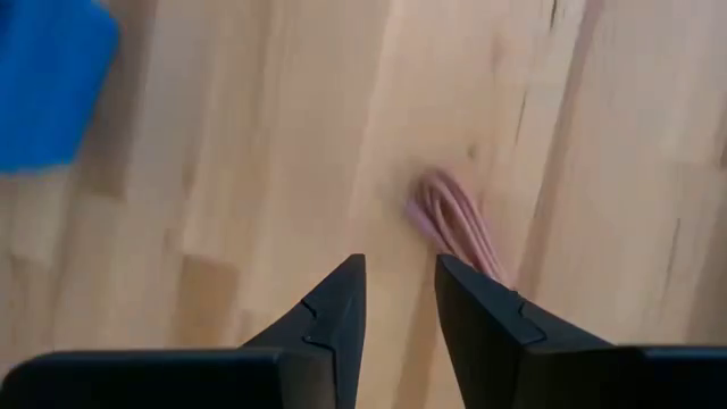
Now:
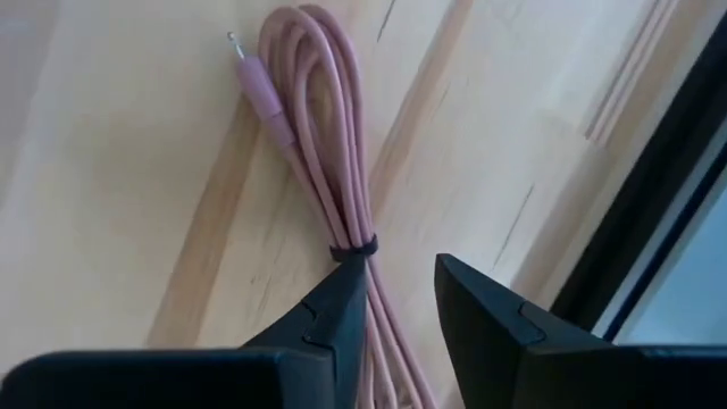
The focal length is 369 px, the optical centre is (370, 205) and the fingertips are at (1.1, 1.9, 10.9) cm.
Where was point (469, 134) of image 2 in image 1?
[601, 194]
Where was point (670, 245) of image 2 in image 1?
out of view
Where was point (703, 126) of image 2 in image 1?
out of view
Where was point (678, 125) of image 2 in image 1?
out of view
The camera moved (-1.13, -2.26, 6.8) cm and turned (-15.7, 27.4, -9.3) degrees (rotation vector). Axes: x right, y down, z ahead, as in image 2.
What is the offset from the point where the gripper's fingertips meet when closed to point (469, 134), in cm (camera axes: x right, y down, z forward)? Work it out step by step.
Same point in image 1: (601, 194)
Lens distortion: small
With the camera's turn undone = (601, 194) rotated by (15.7, -27.4, 9.3) degrees = (410, 118)
Shift in x = 410 − 469 = -59 px
Pixels from centre = 410 − 370 = 40 px
Depth = (focal length × move right − pixels from centre × move ahead) ÷ shift = (369 × (-1.13) − 40 × 6.8) ÷ (-59) = (-416.97 − 272) ÷ (-59) = -688.97 ÷ (-59) = 11.7 cm
Right of the camera = (x − centre x) × depth ÷ focal length = (469 − 370) × 11.7 ÷ 369 = 3.1 cm
Down from the camera = (y − centre y) × depth ÷ focal length = (134 − 205) × 11.7 ÷ 369 = -2.3 cm
From the fingertips = (right, down, depth) − fingertips = (3.1, -2.3, 11.7) − (1.1, 1.9, 10.9) = (2.0, -4.2, 0.8) cm
Between the fingers? no
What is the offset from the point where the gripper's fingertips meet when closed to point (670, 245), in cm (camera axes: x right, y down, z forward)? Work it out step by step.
Same point in image 1: out of view, so can't triangulate
Depth ≈ 14.3 cm
Right of the camera ≈ 11.8 cm
Down from the camera ≈ 1.6 cm
From the fingertips = (right, down, depth) − fingertips = (11.8, 1.6, 14.3) − (1.1, 1.9, 10.9) = (10.7, -0.3, 3.4) cm
Between the fingers? no
